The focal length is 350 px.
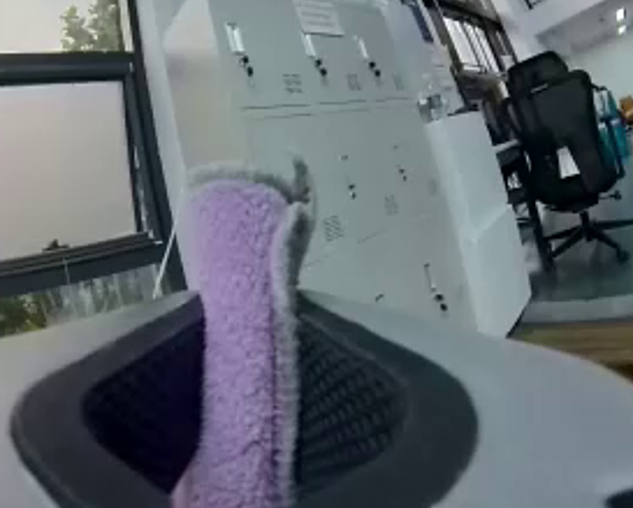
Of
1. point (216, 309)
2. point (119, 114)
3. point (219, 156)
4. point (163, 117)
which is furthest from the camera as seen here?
point (119, 114)

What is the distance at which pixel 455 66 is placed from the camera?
2.861m

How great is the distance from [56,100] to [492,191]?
6.830 feet

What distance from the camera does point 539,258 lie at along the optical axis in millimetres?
2358

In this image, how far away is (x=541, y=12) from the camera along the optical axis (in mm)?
4983

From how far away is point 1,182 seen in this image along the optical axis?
1.069 meters

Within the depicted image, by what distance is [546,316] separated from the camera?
1755 millimetres

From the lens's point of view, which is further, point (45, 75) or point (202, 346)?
point (45, 75)

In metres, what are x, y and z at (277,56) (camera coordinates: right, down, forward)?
(-0.106, -0.586, 0.934)

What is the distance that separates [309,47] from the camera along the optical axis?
1.021 meters

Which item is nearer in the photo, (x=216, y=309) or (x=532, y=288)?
(x=216, y=309)

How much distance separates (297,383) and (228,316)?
25mm

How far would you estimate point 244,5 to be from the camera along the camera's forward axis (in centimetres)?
85.2

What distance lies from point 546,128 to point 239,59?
180.4 cm

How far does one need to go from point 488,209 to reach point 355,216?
2.777 ft

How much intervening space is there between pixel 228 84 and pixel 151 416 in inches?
35.56

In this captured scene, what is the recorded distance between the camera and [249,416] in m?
0.090

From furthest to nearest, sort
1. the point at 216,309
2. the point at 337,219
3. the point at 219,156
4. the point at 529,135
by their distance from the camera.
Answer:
the point at 529,135 → the point at 337,219 → the point at 219,156 → the point at 216,309

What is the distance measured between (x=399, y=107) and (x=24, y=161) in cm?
159.1

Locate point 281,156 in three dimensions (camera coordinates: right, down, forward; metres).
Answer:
(-0.092, -0.263, 0.939)

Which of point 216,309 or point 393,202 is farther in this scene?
point 393,202

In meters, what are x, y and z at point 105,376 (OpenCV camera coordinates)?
(-0.039, 0.027, 0.064)

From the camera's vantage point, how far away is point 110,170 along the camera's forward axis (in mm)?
1368
